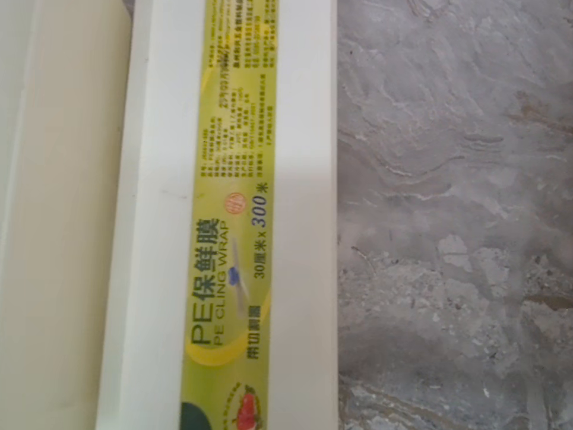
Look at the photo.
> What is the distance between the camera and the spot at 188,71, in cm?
15.8 centimeters.
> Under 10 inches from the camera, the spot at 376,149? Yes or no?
Yes.
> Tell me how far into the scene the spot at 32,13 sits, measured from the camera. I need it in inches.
5.3 inches.
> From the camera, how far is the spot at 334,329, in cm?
13.1 centimeters.
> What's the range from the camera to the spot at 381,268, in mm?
174 millimeters.
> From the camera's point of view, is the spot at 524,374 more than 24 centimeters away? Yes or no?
No.
